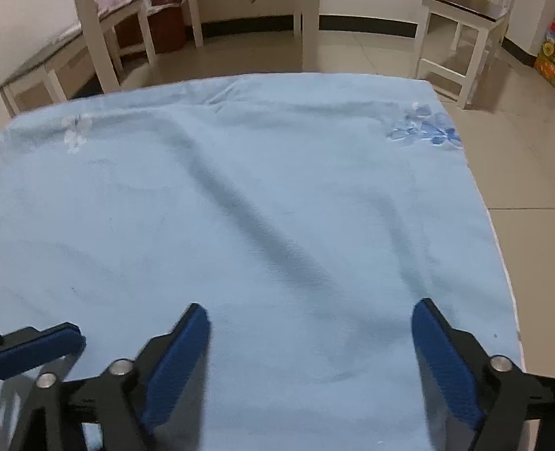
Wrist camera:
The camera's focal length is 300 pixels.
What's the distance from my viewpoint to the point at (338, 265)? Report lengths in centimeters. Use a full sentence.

From the lens, the point at (338, 265) is about 12.9 cm away.

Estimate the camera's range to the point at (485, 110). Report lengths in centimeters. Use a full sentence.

Seen from the camera, the point at (485, 110) lies at a depth of 105.5 cm.

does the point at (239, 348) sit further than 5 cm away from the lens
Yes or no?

yes

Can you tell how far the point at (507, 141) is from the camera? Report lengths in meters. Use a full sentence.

The distance from the camera to the point at (507, 141) is 0.931 m.

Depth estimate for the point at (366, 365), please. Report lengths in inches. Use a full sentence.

The point at (366, 365) has a depth from the camera of 4.1 in.

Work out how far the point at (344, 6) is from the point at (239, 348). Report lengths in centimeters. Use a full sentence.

The distance from the point at (344, 6) to the point at (239, 348) is 197.4 cm.

